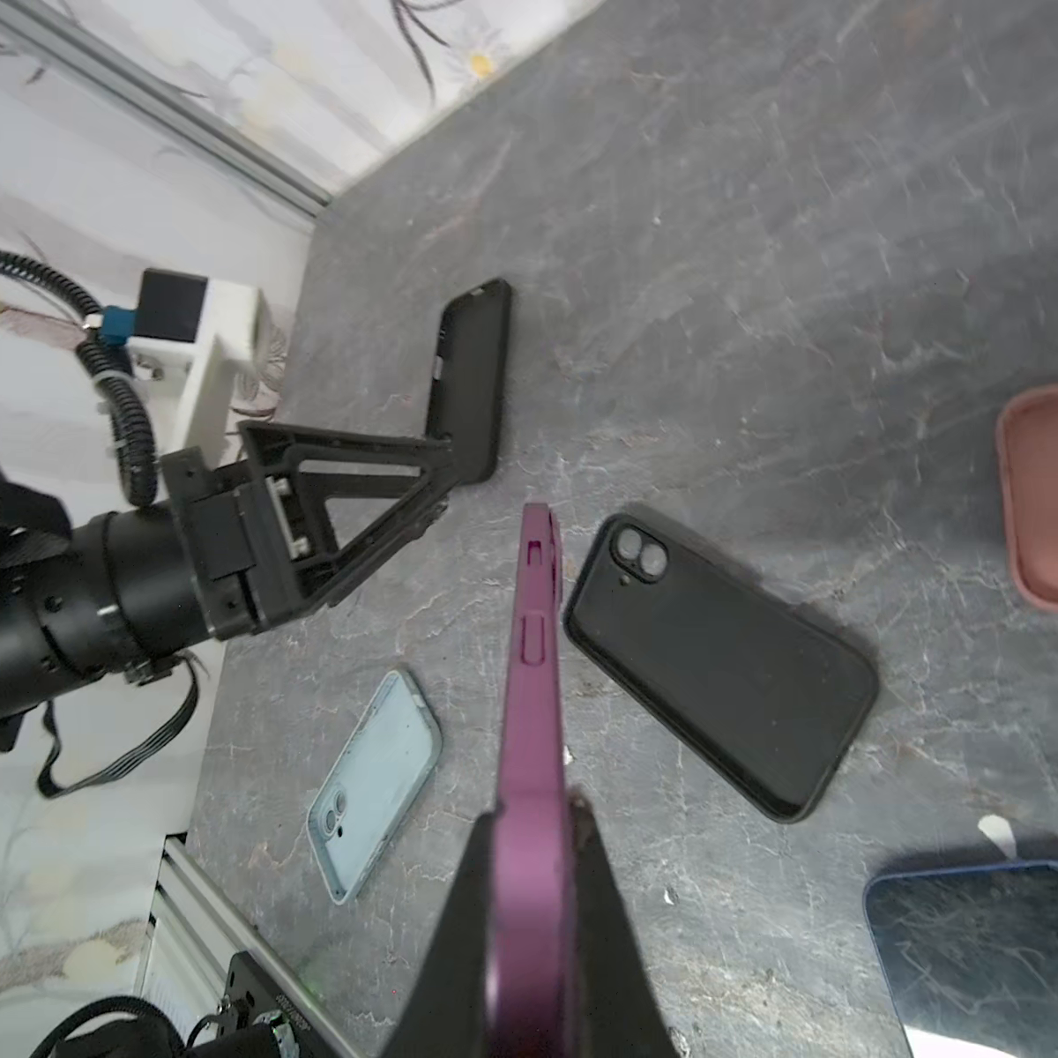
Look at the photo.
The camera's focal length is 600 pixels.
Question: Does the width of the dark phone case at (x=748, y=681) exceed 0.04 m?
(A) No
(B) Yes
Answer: B

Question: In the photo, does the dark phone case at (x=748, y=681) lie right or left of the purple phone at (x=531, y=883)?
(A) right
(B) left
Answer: A

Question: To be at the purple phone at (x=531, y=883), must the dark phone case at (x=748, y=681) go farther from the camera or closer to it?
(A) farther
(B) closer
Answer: B

